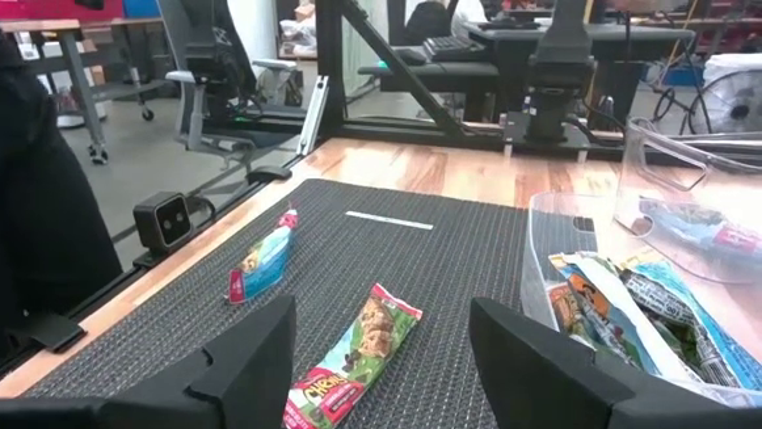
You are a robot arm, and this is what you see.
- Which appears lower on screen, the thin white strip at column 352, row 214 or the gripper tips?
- the gripper tips
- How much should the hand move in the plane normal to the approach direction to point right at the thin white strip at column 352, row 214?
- left by 0.1 inches, down by 3.7 inches
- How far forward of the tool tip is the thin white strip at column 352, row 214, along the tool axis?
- 15.2 inches
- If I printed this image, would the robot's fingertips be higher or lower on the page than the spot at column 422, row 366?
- higher
